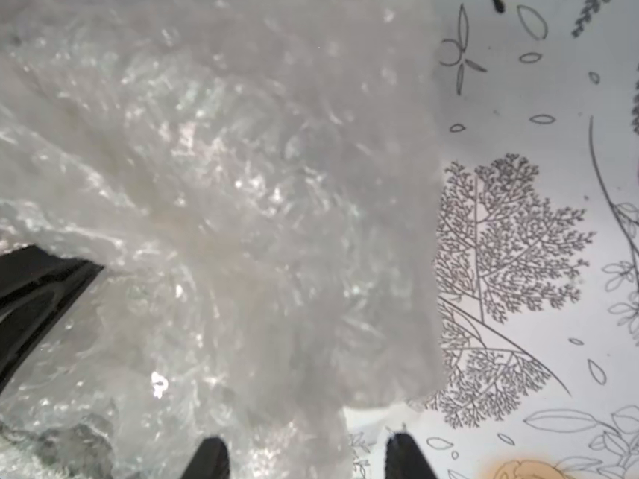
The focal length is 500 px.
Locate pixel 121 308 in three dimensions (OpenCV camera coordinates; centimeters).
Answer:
(-5.0, 1.6, 12.7)

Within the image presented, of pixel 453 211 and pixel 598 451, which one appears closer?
pixel 453 211

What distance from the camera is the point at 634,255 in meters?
0.142

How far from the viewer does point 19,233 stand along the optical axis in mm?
111

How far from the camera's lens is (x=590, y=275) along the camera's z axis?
14.7 cm

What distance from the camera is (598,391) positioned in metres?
0.161

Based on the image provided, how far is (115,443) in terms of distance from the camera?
136 millimetres

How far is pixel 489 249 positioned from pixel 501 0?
65mm

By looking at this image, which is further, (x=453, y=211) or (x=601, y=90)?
(x=453, y=211)

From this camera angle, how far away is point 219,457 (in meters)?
0.092

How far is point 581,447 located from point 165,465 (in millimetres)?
128

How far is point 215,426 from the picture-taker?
125mm

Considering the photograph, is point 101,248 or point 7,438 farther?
point 7,438

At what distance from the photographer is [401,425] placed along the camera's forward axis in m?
0.186

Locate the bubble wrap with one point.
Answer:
(157,161)

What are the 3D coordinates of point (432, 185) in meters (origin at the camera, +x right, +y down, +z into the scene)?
(0.032, -0.015, 0.143)

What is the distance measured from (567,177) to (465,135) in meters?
0.028

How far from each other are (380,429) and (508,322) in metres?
0.061
